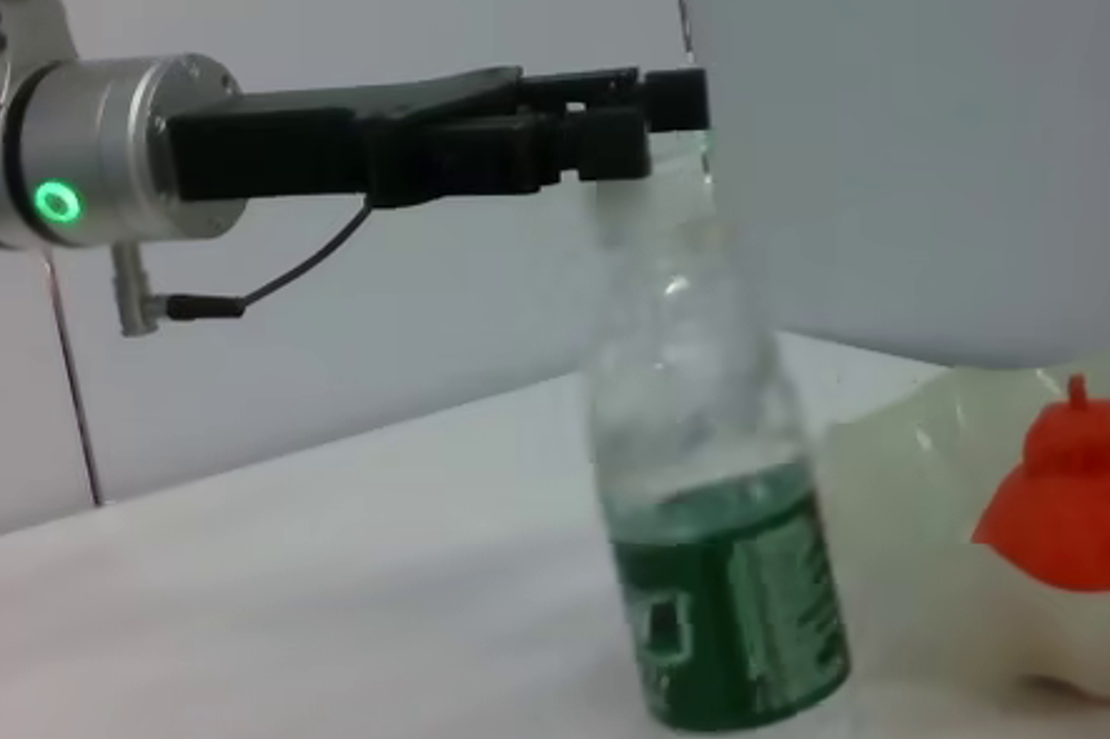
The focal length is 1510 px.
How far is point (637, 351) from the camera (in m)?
0.410
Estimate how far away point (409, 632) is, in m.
0.573
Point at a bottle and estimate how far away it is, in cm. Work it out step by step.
Pixel: (702, 447)
Edge pixels: (601, 489), (807, 450)
Span in pixels = sqrt((807 - 601)^2 + (489 - 450)^2) = 210 px
True span: about 5.9 cm
Distance = focal length * true span / span in pixels = 1510 * 5.9 / 210 = 42.4 cm
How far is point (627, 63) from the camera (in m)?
0.966
